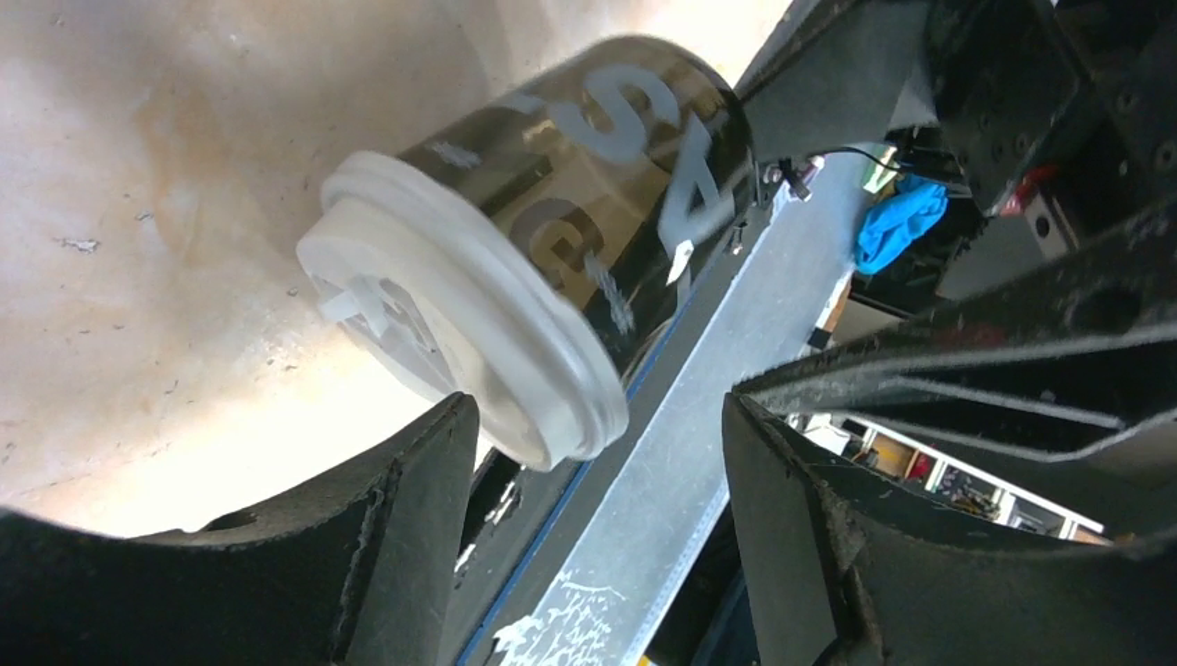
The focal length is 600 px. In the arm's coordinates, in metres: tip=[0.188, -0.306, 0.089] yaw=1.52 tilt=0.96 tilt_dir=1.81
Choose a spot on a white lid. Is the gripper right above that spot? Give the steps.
White lid: at (435, 292)
Spot straight below the gripper: (395, 307)
Error right in the picture ~ -0.030 m (measured in the arm's xy plane; from this camera angle, the point appears right of the landing spot)
Error up in the picture ~ 0.045 m
Picture right, in the arm's axes = (cos(yaw), sin(yaw)) = (cos(1.52), sin(1.52)) = (0.051, 0.999)
Picture up, in the arm's axes = (-sin(yaw), cos(yaw)) = (-0.999, 0.051)
Move = error right * picture right + error up * picture up = -0.030 * (0.051, 0.999) + 0.045 * (-0.999, 0.051) = (-0.046, -0.028) m
Target = tip + move = (0.188, -0.306) + (-0.046, -0.028) = (0.142, -0.334) m
Length of the move = sqrt((-0.046)**2 + (-0.028)**2) = 0.054 m
Lined up (within 0.02 m)? 0.054 >= 0.02, so no
